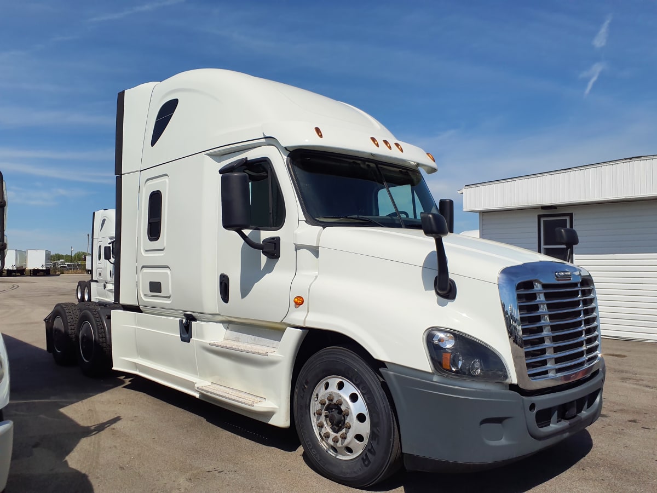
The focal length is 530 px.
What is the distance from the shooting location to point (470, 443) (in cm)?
329

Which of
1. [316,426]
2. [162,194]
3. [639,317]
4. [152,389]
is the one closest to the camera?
[316,426]

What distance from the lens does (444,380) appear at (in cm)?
333

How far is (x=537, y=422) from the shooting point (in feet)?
11.3

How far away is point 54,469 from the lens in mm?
4238

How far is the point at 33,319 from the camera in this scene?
1515cm

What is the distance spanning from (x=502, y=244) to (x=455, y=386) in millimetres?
1730

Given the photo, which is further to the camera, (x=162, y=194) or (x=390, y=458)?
(x=162, y=194)

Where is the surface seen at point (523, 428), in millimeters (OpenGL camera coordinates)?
(1228, -1142, -3326)

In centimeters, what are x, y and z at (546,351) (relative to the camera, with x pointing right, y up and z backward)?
(146, -70, -354)

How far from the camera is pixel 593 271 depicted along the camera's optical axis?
12.2 metres

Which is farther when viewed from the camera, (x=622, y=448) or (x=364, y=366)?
(x=622, y=448)

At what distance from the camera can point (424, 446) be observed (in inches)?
134

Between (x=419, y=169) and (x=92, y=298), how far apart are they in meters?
13.2

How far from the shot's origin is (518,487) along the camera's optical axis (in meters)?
3.89

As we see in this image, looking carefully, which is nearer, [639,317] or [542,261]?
[542,261]

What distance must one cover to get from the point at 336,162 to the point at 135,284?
3057mm

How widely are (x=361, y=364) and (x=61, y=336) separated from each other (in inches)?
238

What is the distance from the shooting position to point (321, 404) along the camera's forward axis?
4.02 m

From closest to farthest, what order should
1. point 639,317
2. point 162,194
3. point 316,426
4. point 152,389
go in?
point 316,426, point 162,194, point 152,389, point 639,317

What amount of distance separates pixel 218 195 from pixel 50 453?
2.69 meters

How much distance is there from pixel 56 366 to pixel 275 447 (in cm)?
520

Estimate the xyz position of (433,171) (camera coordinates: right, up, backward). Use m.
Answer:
(1.11, 0.80, -5.61)
